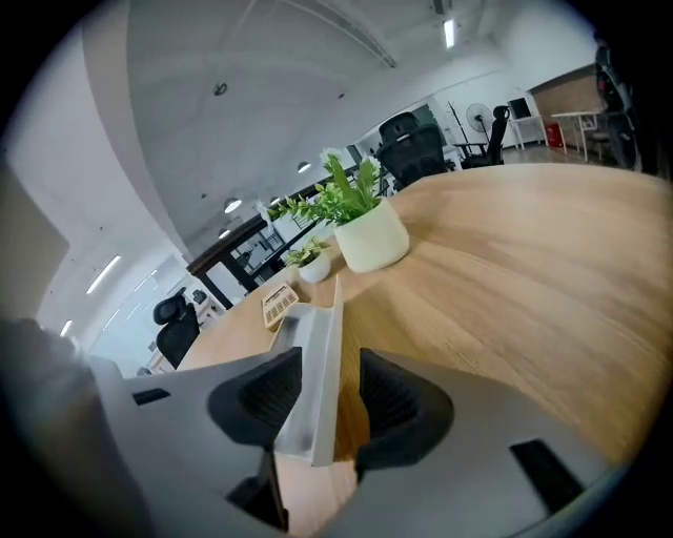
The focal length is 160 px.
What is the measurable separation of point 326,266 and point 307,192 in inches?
34.80

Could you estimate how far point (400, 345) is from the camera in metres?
0.119

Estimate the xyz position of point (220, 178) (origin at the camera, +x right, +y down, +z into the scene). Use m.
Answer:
(-3.186, -2.610, 3.483)

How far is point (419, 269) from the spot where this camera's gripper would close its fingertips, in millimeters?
140

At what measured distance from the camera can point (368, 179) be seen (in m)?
0.211

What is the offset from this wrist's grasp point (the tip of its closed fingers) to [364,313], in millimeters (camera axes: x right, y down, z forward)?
(40, -6, 66)

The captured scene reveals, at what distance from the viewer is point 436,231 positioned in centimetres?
21.4

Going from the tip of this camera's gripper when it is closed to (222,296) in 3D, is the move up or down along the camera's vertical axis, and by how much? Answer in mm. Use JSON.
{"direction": "down", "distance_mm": 69}

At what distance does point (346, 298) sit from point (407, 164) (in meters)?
1.366

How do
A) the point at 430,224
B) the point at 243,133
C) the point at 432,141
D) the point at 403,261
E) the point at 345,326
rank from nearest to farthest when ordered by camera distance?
1. the point at 345,326
2. the point at 403,261
3. the point at 430,224
4. the point at 432,141
5. the point at 243,133

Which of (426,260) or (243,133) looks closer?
(426,260)

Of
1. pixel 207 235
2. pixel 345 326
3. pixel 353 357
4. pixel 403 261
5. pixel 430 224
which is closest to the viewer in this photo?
pixel 353 357

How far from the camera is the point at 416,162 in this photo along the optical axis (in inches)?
40.39

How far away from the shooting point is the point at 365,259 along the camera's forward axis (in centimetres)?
21.7

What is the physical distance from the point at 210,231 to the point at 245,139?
3.780 m

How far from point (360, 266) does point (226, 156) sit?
4792 millimetres

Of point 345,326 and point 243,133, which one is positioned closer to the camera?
point 345,326

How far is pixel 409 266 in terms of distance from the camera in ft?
0.628

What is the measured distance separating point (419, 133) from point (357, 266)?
1283 millimetres

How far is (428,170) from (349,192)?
1.329 metres

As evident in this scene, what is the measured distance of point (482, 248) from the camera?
13.7 centimetres

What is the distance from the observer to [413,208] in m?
0.340

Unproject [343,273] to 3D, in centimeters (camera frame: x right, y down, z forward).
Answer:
(1.5, 0.4, 27.6)

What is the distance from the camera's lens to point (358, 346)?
0.142 meters

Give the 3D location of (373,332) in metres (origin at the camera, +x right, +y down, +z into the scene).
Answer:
(0.038, 0.059, 0.145)

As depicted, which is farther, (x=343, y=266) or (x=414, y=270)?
(x=343, y=266)

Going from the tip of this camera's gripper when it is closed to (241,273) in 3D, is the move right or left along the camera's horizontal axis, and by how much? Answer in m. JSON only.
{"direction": "left", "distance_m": 0.463}
